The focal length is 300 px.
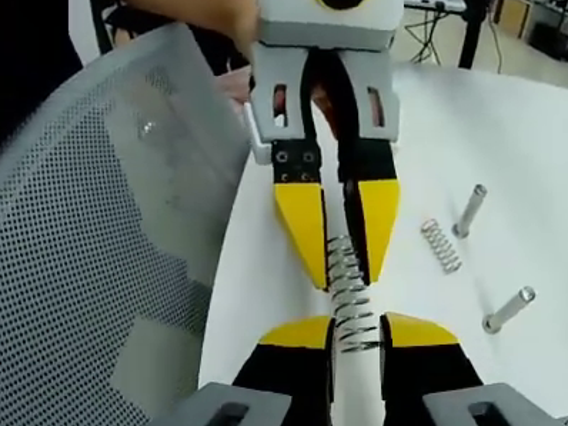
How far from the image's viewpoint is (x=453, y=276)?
0.714 feet

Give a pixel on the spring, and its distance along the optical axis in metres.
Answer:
[346,285], 0.128 metres

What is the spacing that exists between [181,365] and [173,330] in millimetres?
30

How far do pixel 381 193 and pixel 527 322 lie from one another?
181 millimetres

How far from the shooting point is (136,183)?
0.230 metres

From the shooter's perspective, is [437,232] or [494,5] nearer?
[437,232]

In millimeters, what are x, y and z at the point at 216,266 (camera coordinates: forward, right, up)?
(290, -68, -52)

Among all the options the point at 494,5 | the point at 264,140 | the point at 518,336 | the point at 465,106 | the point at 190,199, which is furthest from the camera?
the point at 494,5

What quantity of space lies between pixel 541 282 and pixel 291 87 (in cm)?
26.4

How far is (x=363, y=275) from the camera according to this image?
13.3 cm

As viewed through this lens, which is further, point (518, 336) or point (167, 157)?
point (167, 157)

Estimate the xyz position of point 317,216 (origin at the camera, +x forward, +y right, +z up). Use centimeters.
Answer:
(13.6, 1.5, -0.2)

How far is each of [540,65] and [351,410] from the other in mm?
4362

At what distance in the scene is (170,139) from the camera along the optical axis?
0.267m

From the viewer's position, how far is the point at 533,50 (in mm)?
2835

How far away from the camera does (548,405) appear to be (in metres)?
0.124

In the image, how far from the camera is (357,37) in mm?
138

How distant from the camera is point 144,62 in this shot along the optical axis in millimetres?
237
